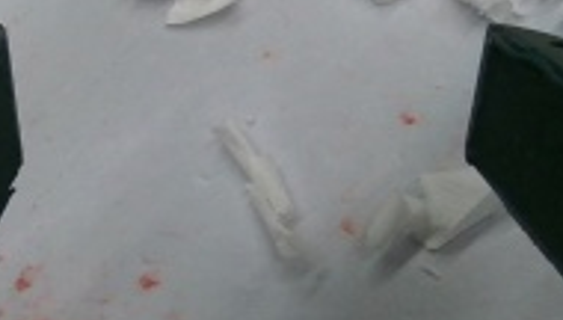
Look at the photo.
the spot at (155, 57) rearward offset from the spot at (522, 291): 5.0 cm
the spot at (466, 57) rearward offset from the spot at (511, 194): 5.3 cm
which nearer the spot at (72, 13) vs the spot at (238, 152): the spot at (238, 152)
